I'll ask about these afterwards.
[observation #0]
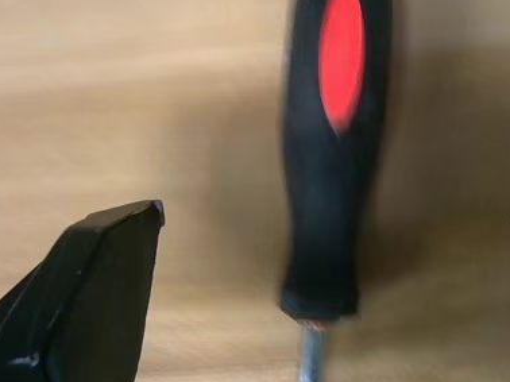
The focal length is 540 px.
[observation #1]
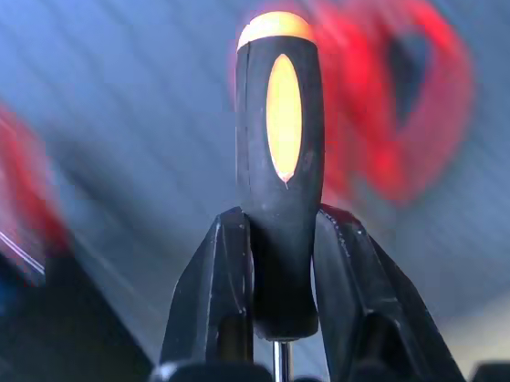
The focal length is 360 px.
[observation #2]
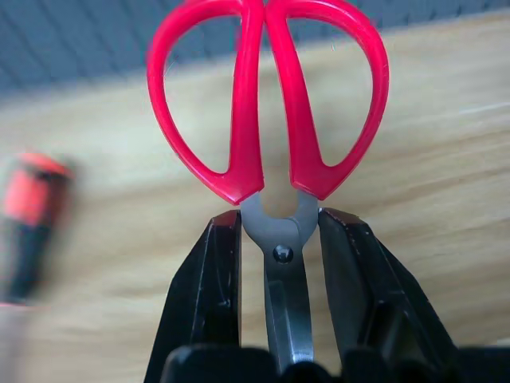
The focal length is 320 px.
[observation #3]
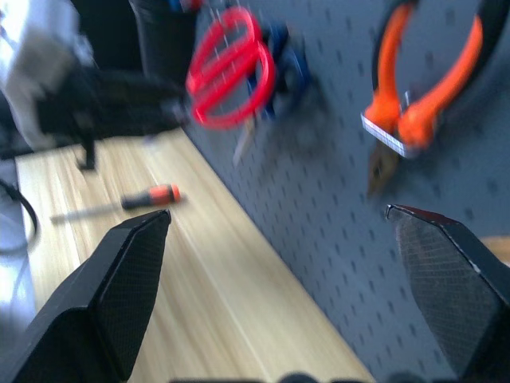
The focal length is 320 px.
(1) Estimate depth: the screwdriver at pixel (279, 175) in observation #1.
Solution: 9.0 cm
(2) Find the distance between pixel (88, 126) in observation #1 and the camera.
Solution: 18.7 cm
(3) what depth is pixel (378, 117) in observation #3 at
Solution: 19.4 cm
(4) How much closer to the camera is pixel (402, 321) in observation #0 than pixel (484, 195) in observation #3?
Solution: 6.3 cm
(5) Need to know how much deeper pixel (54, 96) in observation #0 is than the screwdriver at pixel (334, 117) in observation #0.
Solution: 3.7 cm
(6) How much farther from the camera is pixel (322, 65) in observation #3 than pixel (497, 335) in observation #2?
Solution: 10.6 cm
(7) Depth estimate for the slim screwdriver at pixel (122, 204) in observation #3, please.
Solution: 47.7 cm
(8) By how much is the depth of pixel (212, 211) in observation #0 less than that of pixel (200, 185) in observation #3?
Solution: 39.9 cm
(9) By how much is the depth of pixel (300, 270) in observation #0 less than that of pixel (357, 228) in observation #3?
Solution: 17.3 cm
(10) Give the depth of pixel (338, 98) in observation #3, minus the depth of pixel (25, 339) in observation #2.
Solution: 9.1 cm
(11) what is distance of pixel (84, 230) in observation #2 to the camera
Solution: 19.0 cm
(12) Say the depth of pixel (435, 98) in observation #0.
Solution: 13.1 cm
